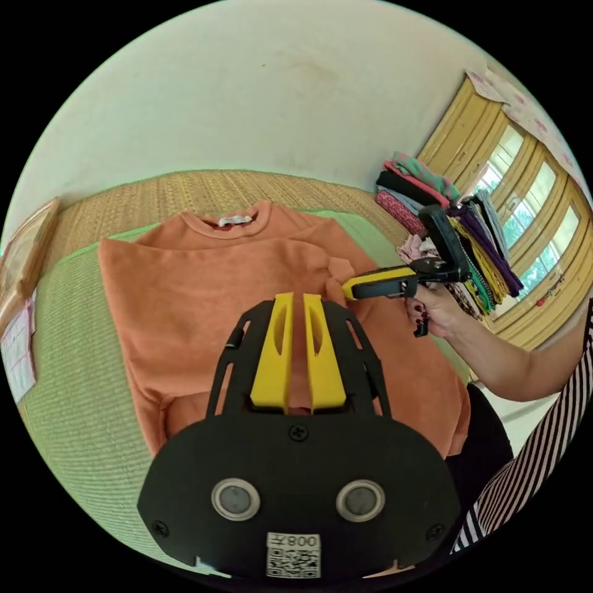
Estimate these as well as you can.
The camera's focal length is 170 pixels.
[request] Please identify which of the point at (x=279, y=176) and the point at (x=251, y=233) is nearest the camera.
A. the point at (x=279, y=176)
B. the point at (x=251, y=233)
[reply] B
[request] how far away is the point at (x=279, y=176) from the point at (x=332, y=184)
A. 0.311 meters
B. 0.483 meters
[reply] B
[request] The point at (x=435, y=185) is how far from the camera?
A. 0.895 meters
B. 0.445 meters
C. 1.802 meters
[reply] A
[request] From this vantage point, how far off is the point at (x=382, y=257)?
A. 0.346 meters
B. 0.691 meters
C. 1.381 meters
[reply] B
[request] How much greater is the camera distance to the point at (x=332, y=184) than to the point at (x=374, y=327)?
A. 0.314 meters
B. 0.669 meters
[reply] B
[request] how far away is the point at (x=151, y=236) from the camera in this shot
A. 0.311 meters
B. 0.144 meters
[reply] A
